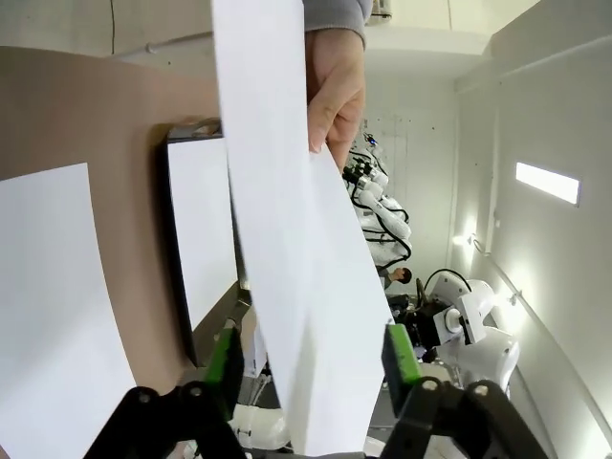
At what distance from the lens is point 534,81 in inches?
80.59

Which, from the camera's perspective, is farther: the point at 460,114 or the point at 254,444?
the point at 460,114

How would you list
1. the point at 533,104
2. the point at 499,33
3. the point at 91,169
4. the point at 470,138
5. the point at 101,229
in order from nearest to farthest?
the point at 91,169
the point at 101,229
the point at 533,104
the point at 499,33
the point at 470,138

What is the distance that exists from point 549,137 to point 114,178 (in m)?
2.657

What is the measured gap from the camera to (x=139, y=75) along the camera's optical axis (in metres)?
0.368

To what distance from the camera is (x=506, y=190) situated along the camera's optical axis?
2.797m

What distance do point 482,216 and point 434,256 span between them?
4.016ft

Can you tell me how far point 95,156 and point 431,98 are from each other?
423.8 centimetres

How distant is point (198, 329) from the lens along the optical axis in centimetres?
55.3

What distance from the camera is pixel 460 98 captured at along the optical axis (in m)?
3.667

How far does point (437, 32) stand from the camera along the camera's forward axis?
282.8cm

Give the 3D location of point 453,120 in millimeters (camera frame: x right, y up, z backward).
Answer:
(1831, 1405, -3869)

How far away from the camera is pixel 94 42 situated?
48.45 inches

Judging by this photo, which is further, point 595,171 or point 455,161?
point 455,161

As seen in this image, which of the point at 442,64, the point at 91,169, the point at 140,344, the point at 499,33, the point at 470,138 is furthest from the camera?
the point at 470,138

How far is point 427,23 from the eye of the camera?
291.4cm

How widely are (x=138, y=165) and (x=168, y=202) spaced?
67 mm

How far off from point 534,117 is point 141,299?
2.828 metres

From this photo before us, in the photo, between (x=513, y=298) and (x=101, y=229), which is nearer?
(x=101, y=229)

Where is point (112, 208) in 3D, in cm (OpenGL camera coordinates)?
(-21.9, 2.9, -35.0)

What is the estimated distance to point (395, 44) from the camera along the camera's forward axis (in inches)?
116.35

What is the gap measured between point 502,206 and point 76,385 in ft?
11.067

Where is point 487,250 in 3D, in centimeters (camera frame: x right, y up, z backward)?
(188.4, -16.4, -326.4)
